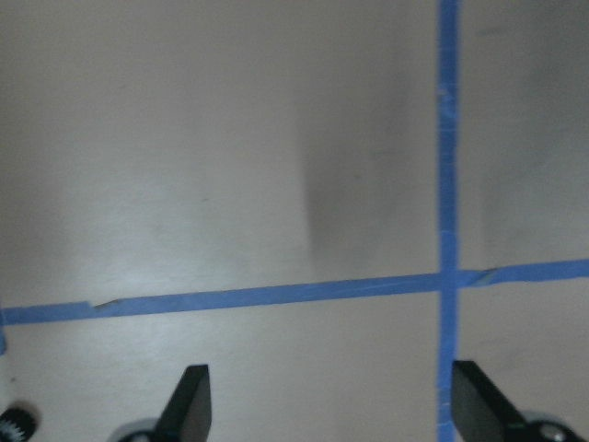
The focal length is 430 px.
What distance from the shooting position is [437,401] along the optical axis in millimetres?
236

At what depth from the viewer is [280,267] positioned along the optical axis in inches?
8.68

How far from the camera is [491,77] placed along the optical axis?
19.9cm

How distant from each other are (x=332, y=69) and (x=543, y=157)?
0.11 metres

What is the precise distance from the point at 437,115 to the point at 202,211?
4.88 inches

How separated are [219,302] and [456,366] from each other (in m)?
0.13

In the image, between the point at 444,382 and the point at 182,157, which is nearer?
the point at 182,157

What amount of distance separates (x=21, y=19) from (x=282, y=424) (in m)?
0.24

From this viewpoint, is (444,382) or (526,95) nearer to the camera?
(526,95)

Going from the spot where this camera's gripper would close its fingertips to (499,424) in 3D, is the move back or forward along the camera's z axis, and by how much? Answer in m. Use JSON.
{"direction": "back", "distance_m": 0.047}

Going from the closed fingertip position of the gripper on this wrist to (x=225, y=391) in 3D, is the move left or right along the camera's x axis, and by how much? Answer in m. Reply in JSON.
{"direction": "left", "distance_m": 0.052}

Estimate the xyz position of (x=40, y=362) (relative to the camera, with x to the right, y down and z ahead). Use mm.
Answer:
(-144, 80, 234)

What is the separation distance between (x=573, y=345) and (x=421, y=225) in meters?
0.11

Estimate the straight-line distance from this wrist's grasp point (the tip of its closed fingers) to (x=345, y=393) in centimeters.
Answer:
8.6

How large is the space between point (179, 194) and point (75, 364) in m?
0.11

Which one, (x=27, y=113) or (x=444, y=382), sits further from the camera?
(x=444, y=382)

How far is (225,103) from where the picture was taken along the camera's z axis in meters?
0.20

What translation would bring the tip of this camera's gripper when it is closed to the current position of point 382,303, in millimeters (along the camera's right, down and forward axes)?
(33, -15, 64)

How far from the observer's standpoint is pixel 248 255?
8.64 inches

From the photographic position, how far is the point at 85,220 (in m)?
0.22

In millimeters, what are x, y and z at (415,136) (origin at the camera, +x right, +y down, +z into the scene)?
(56, -39, 206)

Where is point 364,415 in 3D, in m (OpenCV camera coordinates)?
(0.036, 0.111, 0.238)

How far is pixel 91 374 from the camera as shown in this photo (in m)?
0.23

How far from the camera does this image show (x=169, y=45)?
19.9 centimetres

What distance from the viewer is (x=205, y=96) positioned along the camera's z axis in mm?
203
